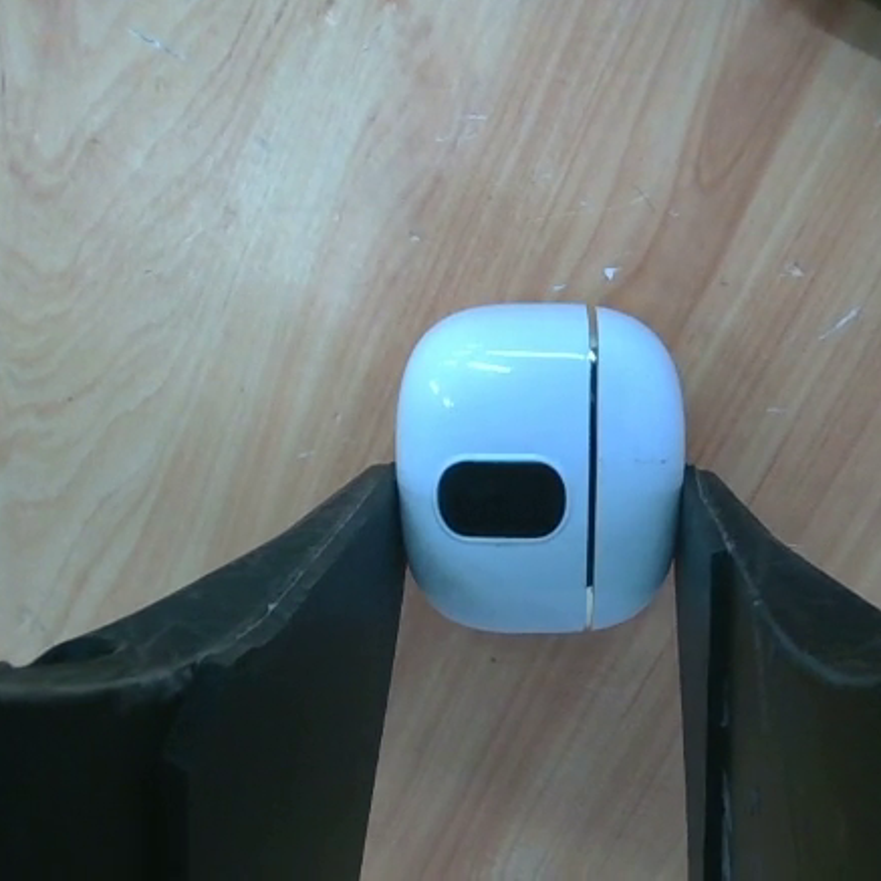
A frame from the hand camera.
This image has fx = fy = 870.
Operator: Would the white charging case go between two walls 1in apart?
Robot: nope
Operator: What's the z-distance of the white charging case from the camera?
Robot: approx. 5.0in
